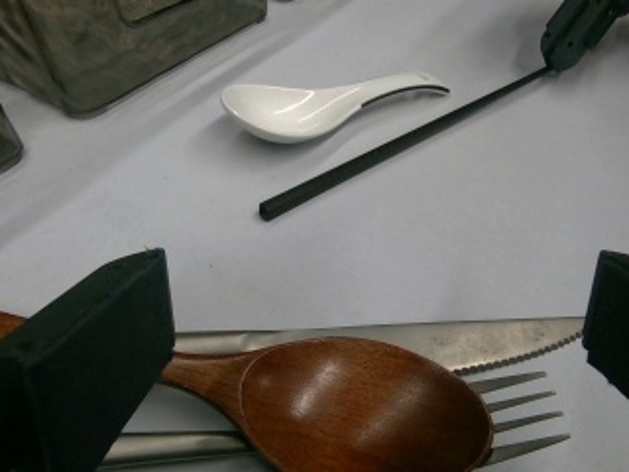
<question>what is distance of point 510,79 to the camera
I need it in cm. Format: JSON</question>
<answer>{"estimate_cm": 26.4}</answer>
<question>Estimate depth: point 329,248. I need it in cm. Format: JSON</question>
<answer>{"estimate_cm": 16.5}</answer>
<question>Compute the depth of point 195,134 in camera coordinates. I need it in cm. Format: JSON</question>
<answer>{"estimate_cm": 20.3}</answer>
